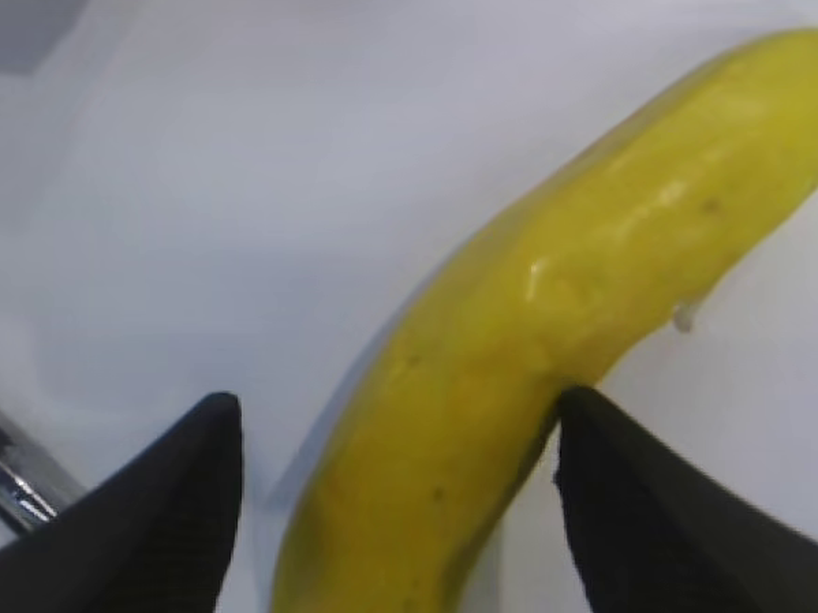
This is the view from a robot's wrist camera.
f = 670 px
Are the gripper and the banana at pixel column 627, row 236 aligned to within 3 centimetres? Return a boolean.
false
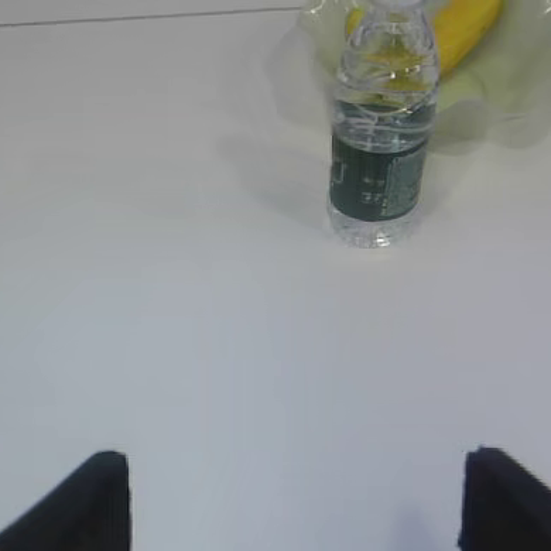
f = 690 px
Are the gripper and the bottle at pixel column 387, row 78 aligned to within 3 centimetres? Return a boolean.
false
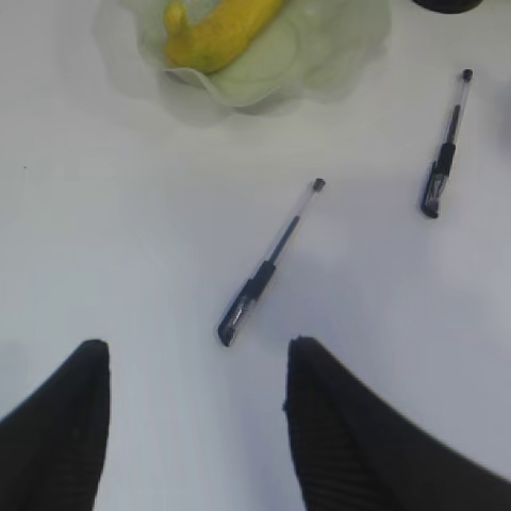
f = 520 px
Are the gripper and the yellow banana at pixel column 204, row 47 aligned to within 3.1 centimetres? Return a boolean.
false
